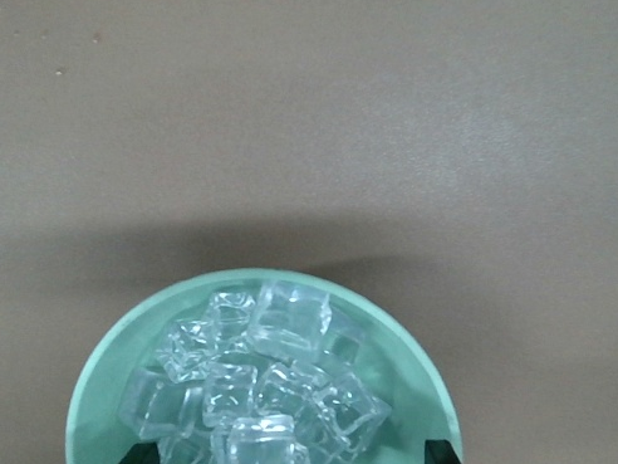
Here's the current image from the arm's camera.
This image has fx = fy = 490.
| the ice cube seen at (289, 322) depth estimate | 6.8 inches |
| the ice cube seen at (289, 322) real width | 1.0 inches |
